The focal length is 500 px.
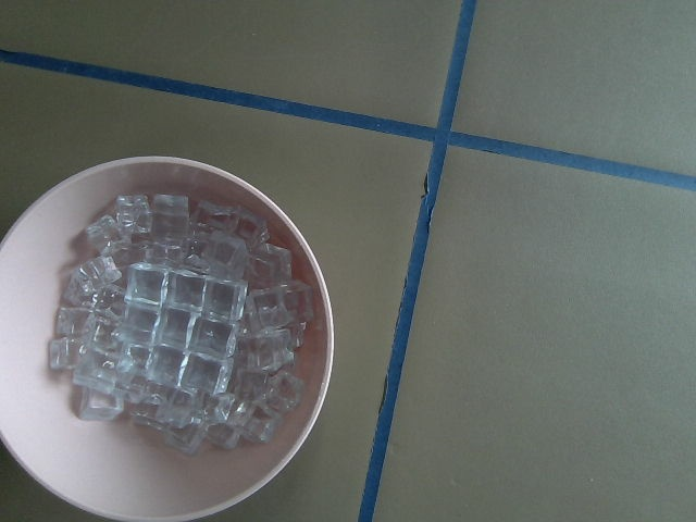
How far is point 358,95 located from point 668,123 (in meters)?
0.22

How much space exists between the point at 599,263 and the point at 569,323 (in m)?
0.05

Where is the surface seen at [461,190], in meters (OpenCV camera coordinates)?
(0.082, -0.050, 0.365)

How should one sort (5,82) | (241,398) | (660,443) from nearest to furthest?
(241,398)
(660,443)
(5,82)

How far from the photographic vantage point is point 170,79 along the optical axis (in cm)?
37.6

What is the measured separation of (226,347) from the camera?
1.036ft

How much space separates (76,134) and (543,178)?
347 mm

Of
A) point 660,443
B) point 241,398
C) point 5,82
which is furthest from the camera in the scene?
point 5,82

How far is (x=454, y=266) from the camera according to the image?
14.35 inches

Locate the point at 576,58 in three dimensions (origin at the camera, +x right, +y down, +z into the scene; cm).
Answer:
(16.5, -14.6, 36.3)

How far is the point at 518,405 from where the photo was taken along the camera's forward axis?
14.21 inches

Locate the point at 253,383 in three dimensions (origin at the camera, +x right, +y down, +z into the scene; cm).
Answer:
(-6.0, 7.9, 31.9)

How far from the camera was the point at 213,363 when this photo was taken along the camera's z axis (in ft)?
1.04

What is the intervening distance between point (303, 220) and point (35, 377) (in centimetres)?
20.1

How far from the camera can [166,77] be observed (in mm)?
376

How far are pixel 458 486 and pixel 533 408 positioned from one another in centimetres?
7.8

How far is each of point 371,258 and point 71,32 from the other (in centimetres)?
28.5

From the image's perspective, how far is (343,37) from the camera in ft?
1.22

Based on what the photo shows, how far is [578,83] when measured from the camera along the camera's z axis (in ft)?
1.19

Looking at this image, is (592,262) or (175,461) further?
(592,262)

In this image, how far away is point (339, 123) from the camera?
0.37 metres

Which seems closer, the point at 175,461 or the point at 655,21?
the point at 175,461

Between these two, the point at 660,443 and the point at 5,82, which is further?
the point at 5,82
